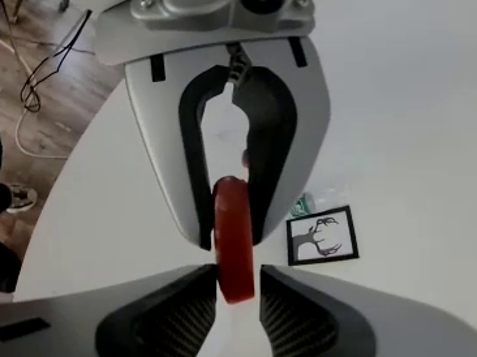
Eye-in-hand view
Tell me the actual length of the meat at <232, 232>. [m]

0.058 meters

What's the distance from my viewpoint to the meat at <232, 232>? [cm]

8.4 centimeters

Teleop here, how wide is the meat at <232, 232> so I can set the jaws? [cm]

1.7 centimeters

